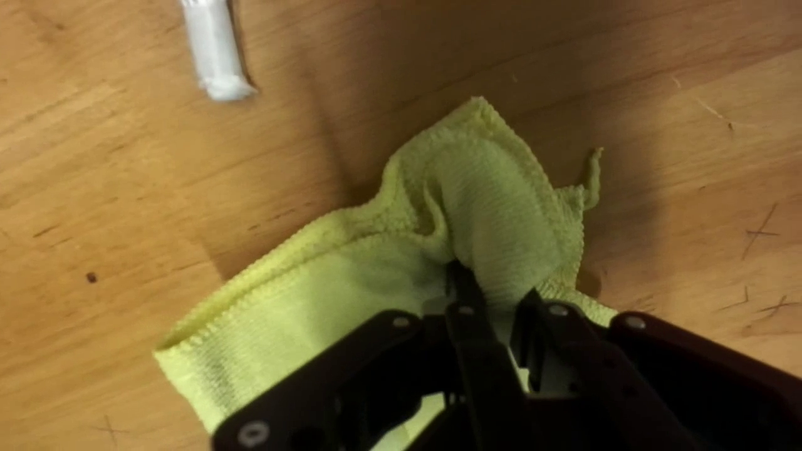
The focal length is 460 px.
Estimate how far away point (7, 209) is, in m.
0.175
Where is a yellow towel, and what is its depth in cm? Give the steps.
Position in the image: (466, 205)
Edge pixels: (201, 303), (597, 195)
Size in pixels = √((597 − 201)² + (303 − 195)²) = 410 px
Real size ≈ 15.4 cm
Distance = focal length × real size ÷ size in pixels = 460 × 15.4 ÷ 410 = 17.3 cm
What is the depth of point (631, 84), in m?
0.157
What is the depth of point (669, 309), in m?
0.194
